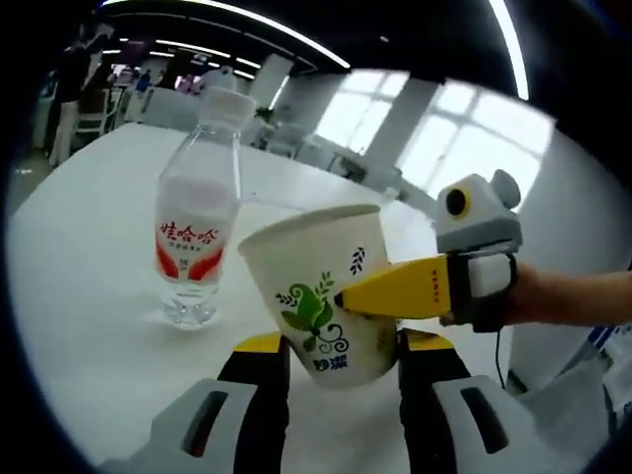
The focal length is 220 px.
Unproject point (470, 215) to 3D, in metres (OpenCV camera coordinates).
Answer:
(0.121, -0.018, 0.138)

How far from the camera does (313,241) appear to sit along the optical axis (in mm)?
81

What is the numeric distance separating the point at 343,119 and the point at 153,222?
4034 millimetres

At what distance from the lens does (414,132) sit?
98.08 inches

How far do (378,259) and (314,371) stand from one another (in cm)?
6.2

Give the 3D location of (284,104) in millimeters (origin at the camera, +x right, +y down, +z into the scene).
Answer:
(-930, -3613, 5090)

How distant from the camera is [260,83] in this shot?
13.166ft

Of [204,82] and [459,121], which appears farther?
[459,121]

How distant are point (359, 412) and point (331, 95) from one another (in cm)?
484.2

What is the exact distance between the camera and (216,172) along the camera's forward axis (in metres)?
0.101

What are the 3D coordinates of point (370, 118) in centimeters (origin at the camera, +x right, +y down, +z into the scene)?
(85.4, -195.3, 309.5)

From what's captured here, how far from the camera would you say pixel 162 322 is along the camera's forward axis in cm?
14.0

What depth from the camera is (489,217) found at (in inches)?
4.82

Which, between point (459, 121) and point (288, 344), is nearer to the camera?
point (288, 344)

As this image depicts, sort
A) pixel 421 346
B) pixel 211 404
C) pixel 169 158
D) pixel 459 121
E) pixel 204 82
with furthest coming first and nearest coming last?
pixel 459 121
pixel 204 82
pixel 169 158
pixel 421 346
pixel 211 404

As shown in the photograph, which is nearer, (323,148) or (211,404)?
(211,404)

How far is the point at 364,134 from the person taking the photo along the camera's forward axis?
10.453ft

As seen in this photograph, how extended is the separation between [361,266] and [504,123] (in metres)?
2.882

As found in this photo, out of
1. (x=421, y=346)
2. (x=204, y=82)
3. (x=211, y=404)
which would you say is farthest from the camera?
(x=204, y=82)

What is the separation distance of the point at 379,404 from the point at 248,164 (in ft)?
2.263

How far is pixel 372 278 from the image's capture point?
0.082 meters

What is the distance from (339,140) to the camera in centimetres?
359.8

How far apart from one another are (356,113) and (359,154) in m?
0.863
